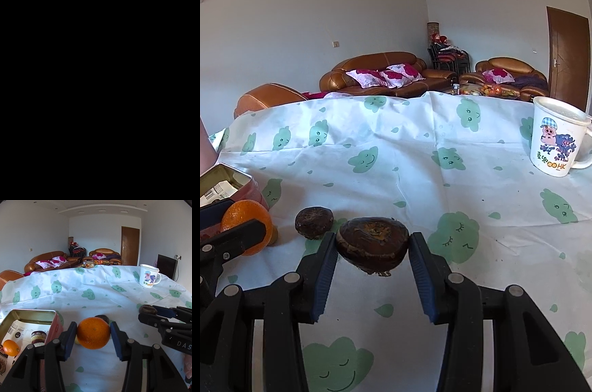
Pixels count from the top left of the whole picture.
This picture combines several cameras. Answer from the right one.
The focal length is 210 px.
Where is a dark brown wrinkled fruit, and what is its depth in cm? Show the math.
Position in the image: (372, 242)
Opposite edges: (335, 240), (407, 250)
Apparent size = √((407 - 335)² + (250 - 240)²) = 73 px
Actual size ≈ 3.9 cm
Distance = focal length · actual size / apparent size = 210 · 3.9 / 73 = 11.2 cm
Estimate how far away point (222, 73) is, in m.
1.62
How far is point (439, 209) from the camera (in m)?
0.20
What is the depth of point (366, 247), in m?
0.10
